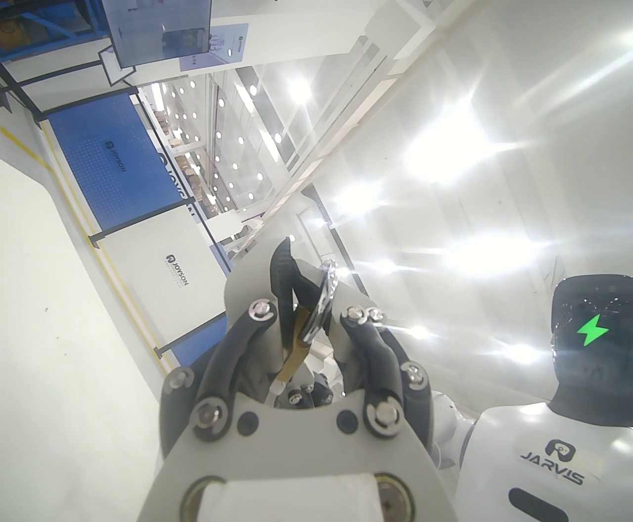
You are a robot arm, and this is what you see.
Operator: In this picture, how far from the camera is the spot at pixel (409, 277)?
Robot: 522 cm
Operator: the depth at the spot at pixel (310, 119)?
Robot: 533 cm
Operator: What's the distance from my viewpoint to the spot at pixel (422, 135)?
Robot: 388 cm
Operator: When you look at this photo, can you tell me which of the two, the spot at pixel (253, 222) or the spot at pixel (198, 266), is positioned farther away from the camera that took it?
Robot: The spot at pixel (253, 222)
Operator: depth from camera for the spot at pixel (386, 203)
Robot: 489 cm
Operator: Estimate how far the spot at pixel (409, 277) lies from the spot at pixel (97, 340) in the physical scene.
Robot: 549 cm
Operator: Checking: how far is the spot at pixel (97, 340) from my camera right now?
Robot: 42 cm
